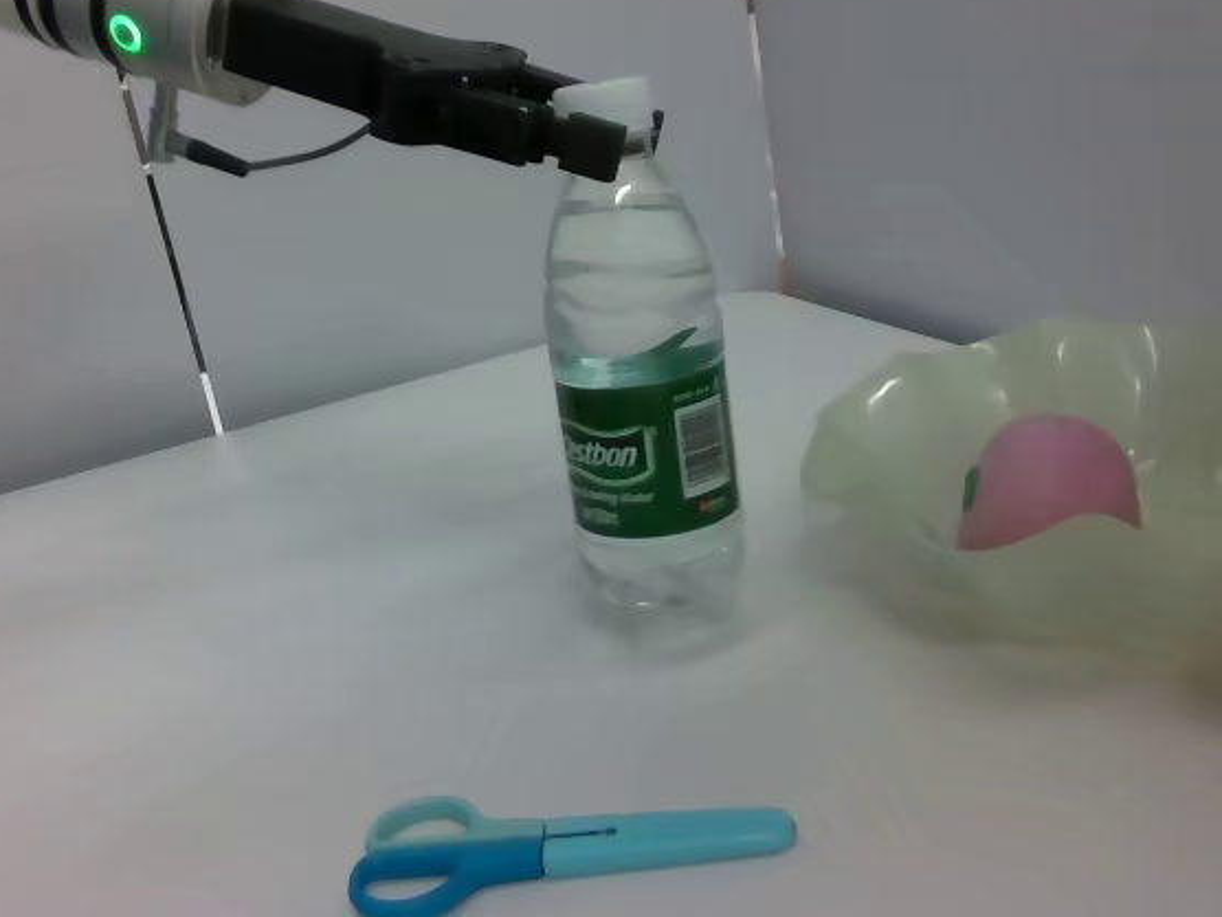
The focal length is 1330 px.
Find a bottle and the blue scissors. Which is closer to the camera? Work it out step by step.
Bottle: pixel (634, 322), depth ≈ 43.5 cm
Blue scissors: pixel (491, 852), depth ≈ 37.5 cm
Depths: 37.5 < 43.5
Closer: blue scissors
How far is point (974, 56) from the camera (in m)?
0.687
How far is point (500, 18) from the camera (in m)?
0.839
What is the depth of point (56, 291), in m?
0.805
